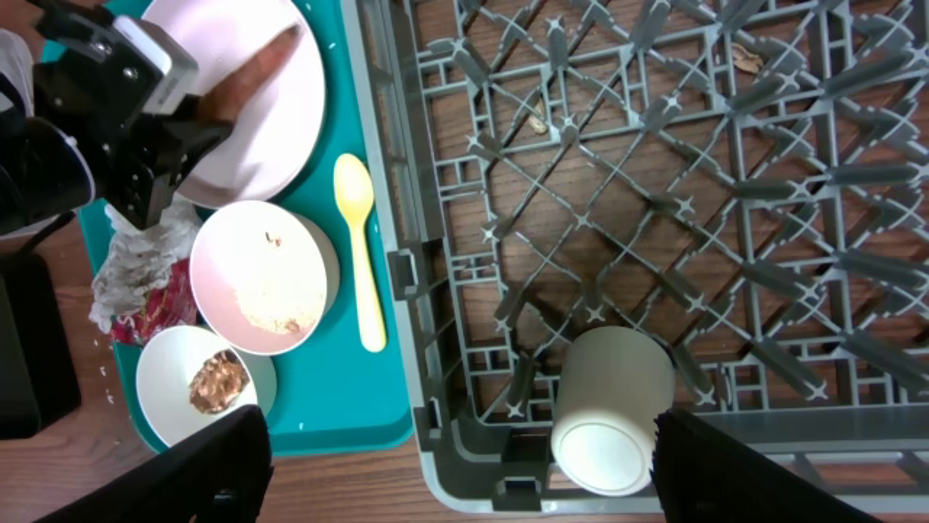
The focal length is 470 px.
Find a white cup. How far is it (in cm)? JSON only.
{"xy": [617, 372], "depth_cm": 27.3}
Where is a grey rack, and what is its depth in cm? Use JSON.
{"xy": [701, 196], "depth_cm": 31.5}
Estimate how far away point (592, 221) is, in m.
0.334
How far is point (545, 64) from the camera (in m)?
0.321
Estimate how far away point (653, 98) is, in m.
0.313
